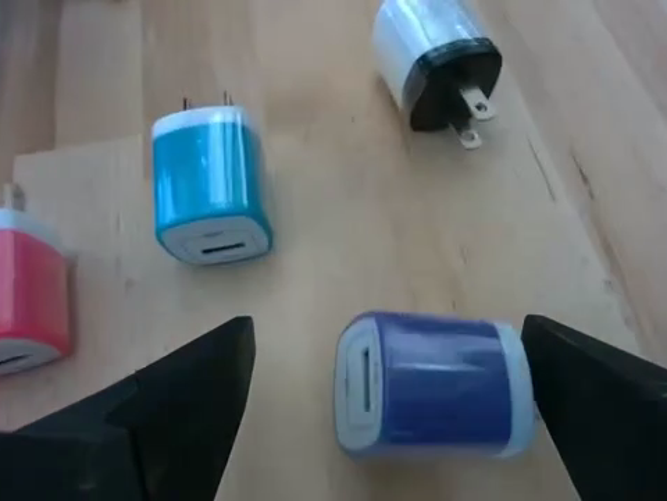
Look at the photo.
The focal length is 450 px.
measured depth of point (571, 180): 0.145 metres.
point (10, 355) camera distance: 0.113 metres.
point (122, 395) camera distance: 0.066 metres.
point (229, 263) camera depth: 0.138 metres.
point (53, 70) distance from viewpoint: 0.176 metres.
